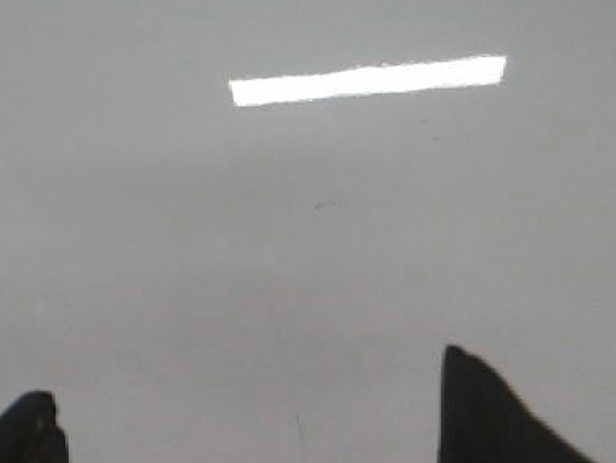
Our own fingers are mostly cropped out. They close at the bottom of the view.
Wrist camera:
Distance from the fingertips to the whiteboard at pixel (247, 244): 236 millimeters.
